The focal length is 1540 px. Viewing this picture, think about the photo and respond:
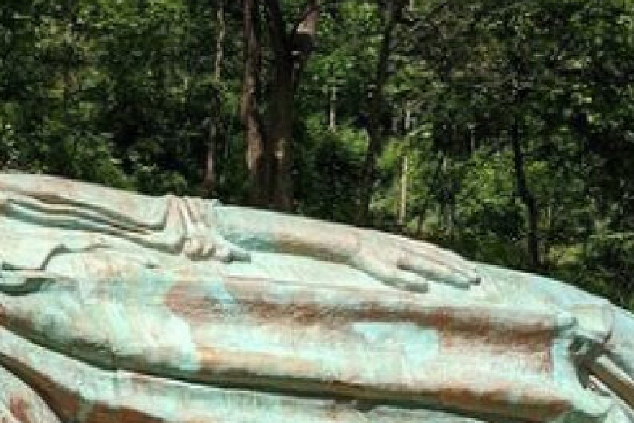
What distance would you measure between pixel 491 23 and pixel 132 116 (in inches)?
202

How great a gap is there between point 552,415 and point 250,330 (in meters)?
1.36

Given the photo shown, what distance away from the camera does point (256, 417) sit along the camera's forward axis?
21.1ft

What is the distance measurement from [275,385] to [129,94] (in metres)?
12.7

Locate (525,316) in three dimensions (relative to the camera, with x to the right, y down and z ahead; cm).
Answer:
(90, 45, 675)

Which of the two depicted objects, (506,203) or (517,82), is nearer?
(517,82)

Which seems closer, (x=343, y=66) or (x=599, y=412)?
(x=599, y=412)

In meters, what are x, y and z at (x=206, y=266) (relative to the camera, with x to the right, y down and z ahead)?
(-0.48, 0.24, 6.77)

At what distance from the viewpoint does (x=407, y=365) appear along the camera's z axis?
660 cm

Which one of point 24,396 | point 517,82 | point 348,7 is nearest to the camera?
point 24,396

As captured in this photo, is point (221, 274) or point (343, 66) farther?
point (343, 66)

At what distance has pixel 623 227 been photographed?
772 inches

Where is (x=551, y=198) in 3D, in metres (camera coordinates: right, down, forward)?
(2.99, -0.16, 20.02)

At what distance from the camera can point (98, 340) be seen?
637cm

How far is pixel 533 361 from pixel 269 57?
1148 centimetres

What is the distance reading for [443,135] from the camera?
19406mm

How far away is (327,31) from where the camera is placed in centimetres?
1996

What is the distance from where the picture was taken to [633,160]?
18017 millimetres

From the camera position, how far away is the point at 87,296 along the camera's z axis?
255 inches

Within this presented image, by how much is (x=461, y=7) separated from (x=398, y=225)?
196 inches

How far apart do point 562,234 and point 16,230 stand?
572 inches

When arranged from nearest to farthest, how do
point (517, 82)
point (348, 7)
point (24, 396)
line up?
point (24, 396) → point (517, 82) → point (348, 7)

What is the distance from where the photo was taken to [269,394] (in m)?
6.49
